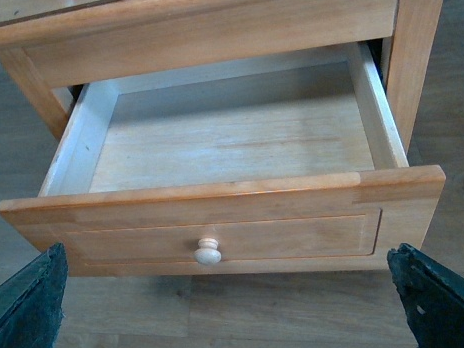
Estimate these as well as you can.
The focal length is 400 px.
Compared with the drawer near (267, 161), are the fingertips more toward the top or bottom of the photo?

bottom

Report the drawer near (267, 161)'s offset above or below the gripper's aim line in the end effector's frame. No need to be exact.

down 16 centimeters

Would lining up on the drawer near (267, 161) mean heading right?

yes

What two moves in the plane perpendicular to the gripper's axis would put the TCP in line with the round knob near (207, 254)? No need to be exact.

right 1 centimeter and down 17 centimeters

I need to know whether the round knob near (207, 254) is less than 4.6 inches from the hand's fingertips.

no

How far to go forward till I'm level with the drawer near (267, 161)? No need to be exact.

around 32 centimeters

